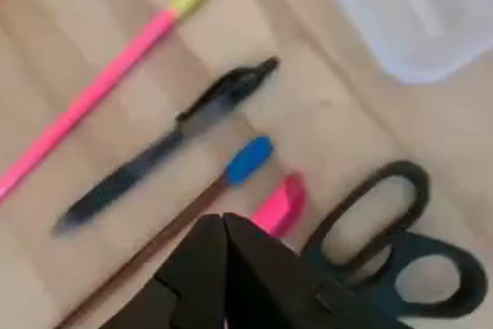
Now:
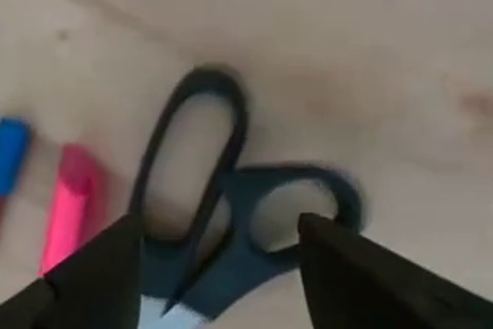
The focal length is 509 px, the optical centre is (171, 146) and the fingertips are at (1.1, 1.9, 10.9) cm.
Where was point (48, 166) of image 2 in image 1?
[269, 178]
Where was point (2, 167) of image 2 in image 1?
[243, 166]
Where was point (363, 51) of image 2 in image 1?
out of view
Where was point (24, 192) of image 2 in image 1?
[243, 188]
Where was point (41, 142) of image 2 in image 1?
[273, 162]
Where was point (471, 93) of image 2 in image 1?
out of view
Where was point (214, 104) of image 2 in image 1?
[405, 188]
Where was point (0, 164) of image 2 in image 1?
[243, 164]
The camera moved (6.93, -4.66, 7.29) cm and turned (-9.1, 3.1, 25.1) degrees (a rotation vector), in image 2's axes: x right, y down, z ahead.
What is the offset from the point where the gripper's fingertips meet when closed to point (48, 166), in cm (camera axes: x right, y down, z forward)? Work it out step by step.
In image 1: (269, 178)
Lens distortion: small
Without the rotation = (269, 178) rotated by (9.1, -3.1, -25.1) degrees = (229, 61)
Parallax in x = 229 - 48 = 181 px
Pixels from centre = 229 - 171 = 58 px
Depth = (focal length * move right - pixels from centre * move ahead) / parallax = (509 * 6.93 - 58 * 7.29) / 181 = (3527.37 - 422.82) / 181 = 3104.55 / 181 = 17.2 cm
Right of the camera = (x - centre x) * depth / focal length = (48 - 171) * 17.2 / 509 = -4.2 cm
Down from the camera = (y - centre y) * depth / focal length = (166 - 146) * 17.2 / 509 = 0.7 cm
From the fingertips = (right, down, depth) - fingertips = (-4.2, 0.7, 17.2) - (1.1, 1.9, 10.9) = (-5.3, -1.2, 6.3) cm
If I closed now, would that point be between the fingertips? no
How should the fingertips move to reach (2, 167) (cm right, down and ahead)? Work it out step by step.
In image 1: (243, 166)
Lens distortion: small
Without the rotation = (243, 166) rotated by (9.1, -3.1, -25.1) degrees = (201, 61)
Parallax in x = 201 - 2 = 199 px
Pixels from centre = 201 - 171 = 30 px
Depth = (focal length * move right - pixels from centre * move ahead) / parallax = (509 * 6.93 - 30 * 7.29) / 199 = (3527.37 - 218.7) / 199 = 3308.67 / 199 = 16.6 cm
Right of the camera = (x - centre x) * depth / focal length = (2 - 171) * 16.6 / 509 = -5.5 cm
Down from the camera = (y - centre y) * depth / focal length = (167 - 146) * 16.6 / 509 = 0.7 cm
From the fingertips = (right, down, depth) - fingertips = (-5.5, 0.7, 16.6) - (1.1, 1.9, 10.9) = (-6.6, -1.2, 5.7) cm
If I closed now, would that point be between the fingertips? no
